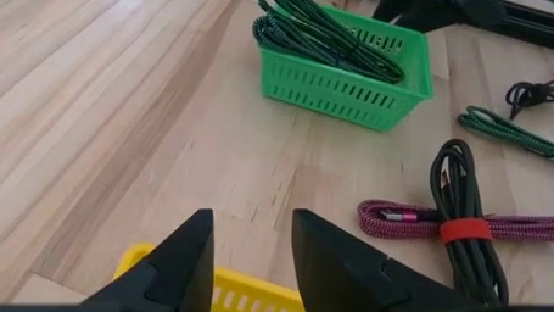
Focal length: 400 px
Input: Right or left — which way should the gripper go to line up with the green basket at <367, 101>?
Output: right
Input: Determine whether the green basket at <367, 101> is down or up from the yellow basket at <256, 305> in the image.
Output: up
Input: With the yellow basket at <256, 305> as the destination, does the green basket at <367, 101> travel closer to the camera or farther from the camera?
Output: closer
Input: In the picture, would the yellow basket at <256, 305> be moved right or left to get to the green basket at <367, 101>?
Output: right
